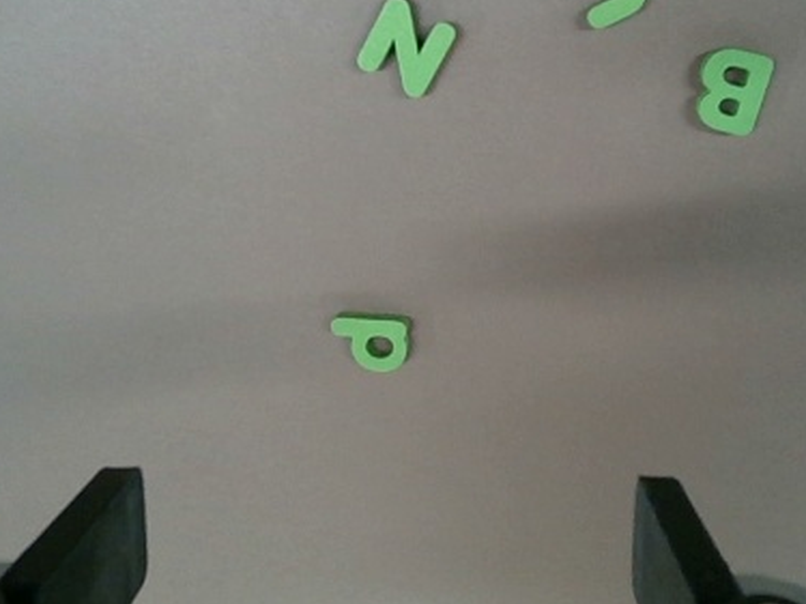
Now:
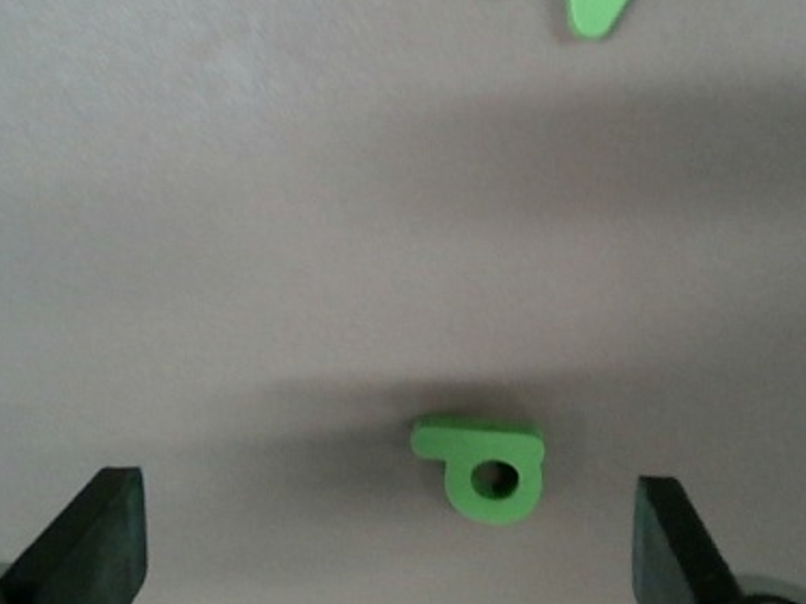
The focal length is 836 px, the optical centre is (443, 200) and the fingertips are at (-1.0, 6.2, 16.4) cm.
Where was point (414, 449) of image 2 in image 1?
[332, 330]
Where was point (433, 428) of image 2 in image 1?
[343, 318]
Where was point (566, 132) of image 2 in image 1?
[406, 149]
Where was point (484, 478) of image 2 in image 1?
[373, 345]
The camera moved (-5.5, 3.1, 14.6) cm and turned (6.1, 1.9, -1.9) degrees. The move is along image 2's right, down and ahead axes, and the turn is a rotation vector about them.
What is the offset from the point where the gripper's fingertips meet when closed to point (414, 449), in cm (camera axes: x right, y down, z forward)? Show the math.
In image 1: (332, 330)
Lens distortion: small
Corrected for the turn = (332, 330) rotated by (-6.1, -1.9, 1.9) degrees = (295, 420)
Shift in x = 295 − 414 = -119 px
Pixels from centre = 295 − 443 = -148 px
Depth = (focal length × move right − pixels from centre × move ahead) ÷ shift = (836 × (-5.5) − (-148) × 14.6) ÷ (-119) = (-4598 − (-2160.8)) ÷ (-119) = -2437.2 ÷ (-119) = 20.5 cm
Right of the camera = (x − centre x) × depth ÷ focal length = (414 − 443) × 20.5 ÷ 836 = -0.7 cm
Down from the camera = (y − centre y) × depth ÷ focal length = (449 − 200) × 20.5 ÷ 836 = 6.1 cm
Offset = (right, down, depth) − fingertips = (-0.7, 6.1, 20.5) − (-1.0, 6.2, 16.4) = (0.3, -0.1, 4.1) cm
If I closed now, would that point be between the fingertips? no
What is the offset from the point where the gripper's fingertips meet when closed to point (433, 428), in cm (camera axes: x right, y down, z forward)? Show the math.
In image 1: (343, 318)
Lens distortion: small
Corrected for the turn = (343, 318) rotated by (-6.1, -1.9, 1.9) degrees = (307, 407)
Shift in x = 307 − 433 = -126 px
Pixels from centre = 307 − 443 = -136 px
Depth = (focal length × move right − pixels from centre × move ahead) ÷ shift = (836 × (-5.5) − (-136) × 14.6) ÷ (-126) = (-4598 − (-1985.6)) ÷ (-126) = -2612.4 ÷ (-126) = 20.7 cm
Right of the camera = (x − centre x) × depth ÷ focal length = (433 − 443) × 20.7 ÷ 836 = -0.2 cm
Down from the camera = (y − centre y) × depth ÷ focal length = (428 − 200) × 20.7 ÷ 836 = 5.6 cm
Offset = (right, down, depth) − fingertips = (-0.2, 5.6, 20.7) − (-1.0, 6.2, 16.4) = (0.8, -0.6, 4.3) cm
If I closed now, would that point be between the fingertips? no
